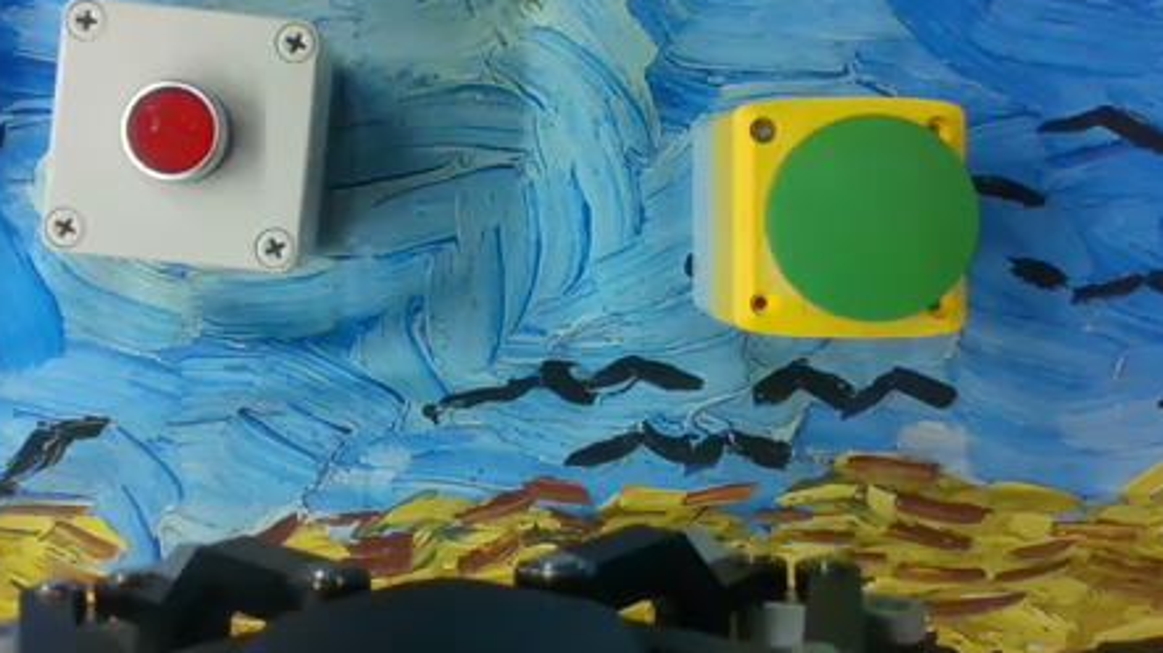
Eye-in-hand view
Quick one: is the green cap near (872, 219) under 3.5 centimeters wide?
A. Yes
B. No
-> B. No
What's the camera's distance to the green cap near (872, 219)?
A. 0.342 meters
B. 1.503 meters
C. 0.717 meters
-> A. 0.342 meters
